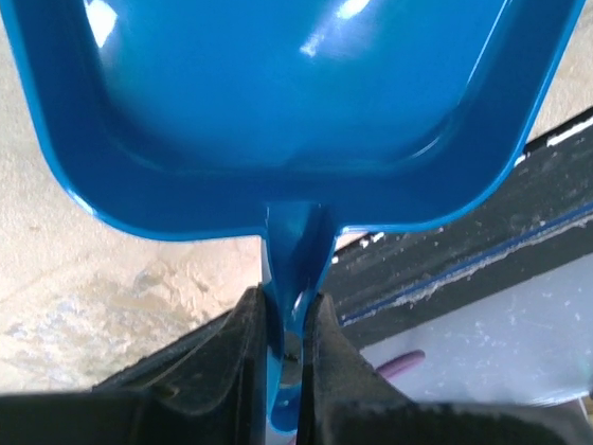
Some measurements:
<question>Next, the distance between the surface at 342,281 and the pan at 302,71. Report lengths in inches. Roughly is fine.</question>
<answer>6</answer>
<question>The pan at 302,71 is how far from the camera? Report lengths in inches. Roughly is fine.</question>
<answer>5</answer>
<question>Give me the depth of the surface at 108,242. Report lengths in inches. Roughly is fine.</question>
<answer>8</answer>
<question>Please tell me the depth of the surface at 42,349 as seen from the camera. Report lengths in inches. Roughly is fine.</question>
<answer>11</answer>
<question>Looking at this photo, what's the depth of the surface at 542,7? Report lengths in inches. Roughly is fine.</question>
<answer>4</answer>
